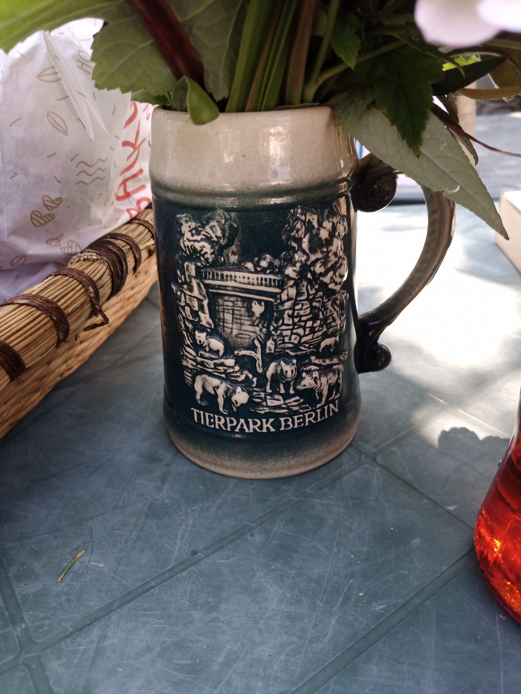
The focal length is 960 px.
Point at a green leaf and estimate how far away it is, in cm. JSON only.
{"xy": [429, 162], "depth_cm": 33.2}
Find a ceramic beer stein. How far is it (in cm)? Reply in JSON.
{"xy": [269, 284], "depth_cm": 36.1}
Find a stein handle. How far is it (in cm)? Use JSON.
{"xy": [422, 272], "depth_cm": 39.6}
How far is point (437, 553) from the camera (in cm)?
36.5
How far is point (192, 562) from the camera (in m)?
0.365
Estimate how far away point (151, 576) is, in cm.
36.0
